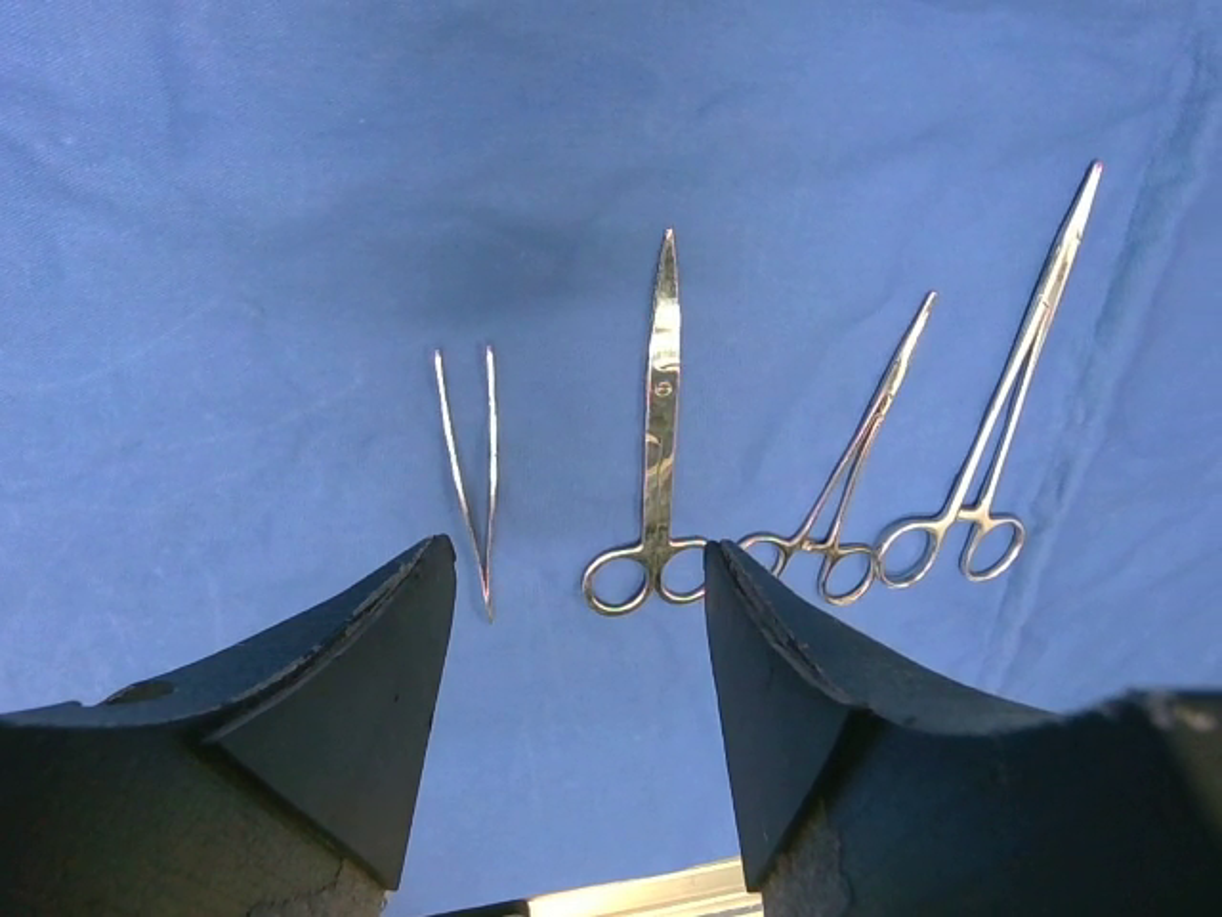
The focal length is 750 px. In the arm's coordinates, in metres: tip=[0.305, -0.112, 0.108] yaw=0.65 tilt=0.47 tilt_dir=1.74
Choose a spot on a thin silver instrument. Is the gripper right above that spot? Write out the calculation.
Thin silver instrument: at (489, 362)
Where the gripper would land: (527, 389)
Offset right in the picture ≈ -0.011 m
Offset up in the picture ≈ 0.009 m
Picture right, in the arm's axes = (cos(yaw), sin(yaw)) = (cos(0.65), sin(0.65)) = (0.796, 0.605)
Picture up, in the arm's axes = (-sin(yaw), cos(yaw)) = (-0.605, 0.796)
Move = offset right × picture right + offset up × picture up = -0.011 × (0.796, 0.605) + 0.009 × (-0.605, 0.796) = (-0.014, 0.001) m
New position = tip + move = (0.305, -0.112) + (-0.014, 0.001) = (0.291, -0.111) m
Distance to move = √((-0.014)² + 0.001²) = 0.014 m
Lined up (within 0.02 m)? 0.014 < 0.02, so yes
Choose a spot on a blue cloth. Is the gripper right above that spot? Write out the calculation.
Blue cloth: at (264, 201)
Where the gripper would land: (527, 389)
Offset right in the picture ≈ -0.065 m
Offset up in the picture ≈ 0.057 m
Picture right, in the arm's axes = (cos(yaw), sin(yaw)) = (cos(0.65), sin(0.65)) = (0.796, 0.605)
Picture up, in the arm's axes = (-sin(yaw), cos(yaw)) = (-0.605, 0.796)
Move = offset right × picture right + offset up × picture up = -0.065 × (0.796, 0.605) + 0.057 × (-0.605, 0.796) = (-0.086, 0.006) m
New position = tip + move = (0.305, -0.112) + (-0.086, 0.006) = (0.219, -0.106) m
Distance to move = √((-0.086)² + 0.006²) = 0.086 m
Lined up (within 0.02 m)? 0.086 ≥ 0.02, so no
